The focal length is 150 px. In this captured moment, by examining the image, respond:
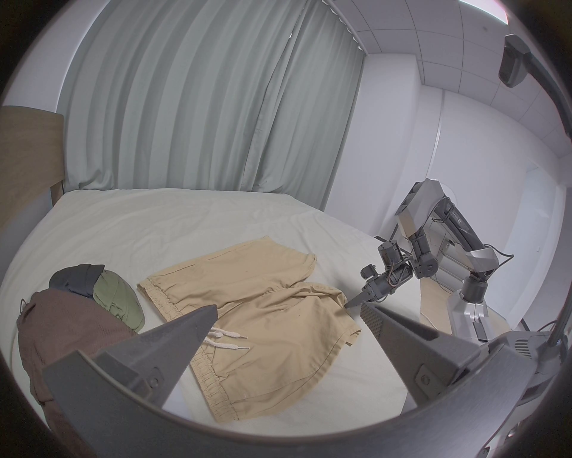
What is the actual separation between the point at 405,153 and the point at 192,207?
2.554m

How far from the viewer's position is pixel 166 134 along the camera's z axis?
0.756 m

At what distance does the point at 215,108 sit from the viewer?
87.2cm

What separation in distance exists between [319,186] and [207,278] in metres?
1.986

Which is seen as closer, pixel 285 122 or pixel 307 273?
pixel 307 273

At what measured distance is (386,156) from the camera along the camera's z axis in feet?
5.887

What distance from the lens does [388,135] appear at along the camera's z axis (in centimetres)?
169.9

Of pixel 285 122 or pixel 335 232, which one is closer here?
pixel 335 232

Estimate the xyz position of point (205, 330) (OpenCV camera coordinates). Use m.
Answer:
(-0.048, 0.060, 0.076)

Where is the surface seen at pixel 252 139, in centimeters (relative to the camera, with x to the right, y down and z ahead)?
(-28.3, -76.9, 118.2)

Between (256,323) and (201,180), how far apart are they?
1167 mm

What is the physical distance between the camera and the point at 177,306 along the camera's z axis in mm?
229

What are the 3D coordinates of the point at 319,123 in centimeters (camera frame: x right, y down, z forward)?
(38.6, -123.2, 155.1)

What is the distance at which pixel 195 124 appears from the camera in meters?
0.845

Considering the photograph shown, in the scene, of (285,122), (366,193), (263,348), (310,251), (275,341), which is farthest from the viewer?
(366,193)

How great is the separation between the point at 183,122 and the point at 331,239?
1217 millimetres

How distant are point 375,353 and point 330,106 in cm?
218.6

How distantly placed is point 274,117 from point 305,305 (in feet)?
4.843

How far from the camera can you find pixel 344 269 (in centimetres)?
56.1

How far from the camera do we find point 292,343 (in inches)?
10.16

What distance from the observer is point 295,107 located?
1.250m

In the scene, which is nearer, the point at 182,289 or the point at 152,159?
the point at 182,289

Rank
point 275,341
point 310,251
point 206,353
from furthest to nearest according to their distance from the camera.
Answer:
point 310,251, point 275,341, point 206,353
